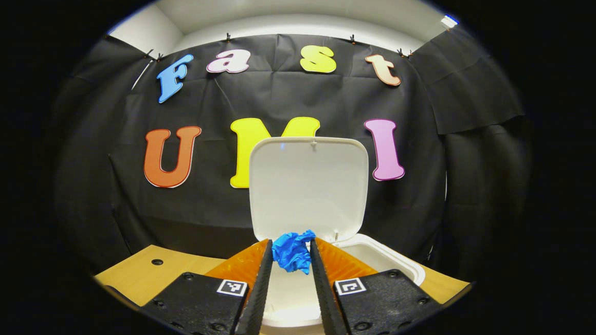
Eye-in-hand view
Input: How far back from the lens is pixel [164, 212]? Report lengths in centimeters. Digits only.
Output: 46.1
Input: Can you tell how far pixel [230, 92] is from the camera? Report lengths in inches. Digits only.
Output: 22.6
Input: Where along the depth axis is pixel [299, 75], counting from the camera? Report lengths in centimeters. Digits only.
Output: 63.9
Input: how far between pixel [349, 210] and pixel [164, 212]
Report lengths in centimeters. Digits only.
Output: 65.8
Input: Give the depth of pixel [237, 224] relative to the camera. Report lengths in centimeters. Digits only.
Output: 51.0
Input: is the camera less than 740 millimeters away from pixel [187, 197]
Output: yes
